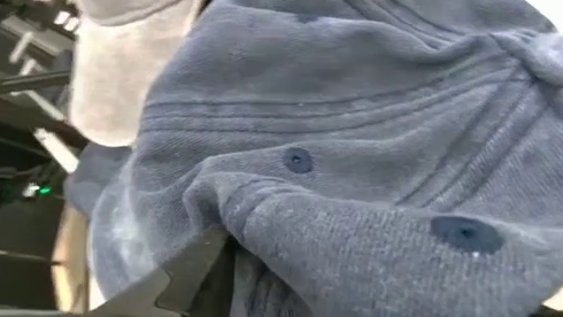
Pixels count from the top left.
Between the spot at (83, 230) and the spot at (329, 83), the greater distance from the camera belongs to the spot at (83, 230).
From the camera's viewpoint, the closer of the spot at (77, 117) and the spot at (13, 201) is the spot at (77, 117).
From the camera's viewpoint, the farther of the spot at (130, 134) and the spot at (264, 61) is the spot at (130, 134).
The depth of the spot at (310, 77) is 12.9 cm.
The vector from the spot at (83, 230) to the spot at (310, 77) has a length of 319.5 cm.
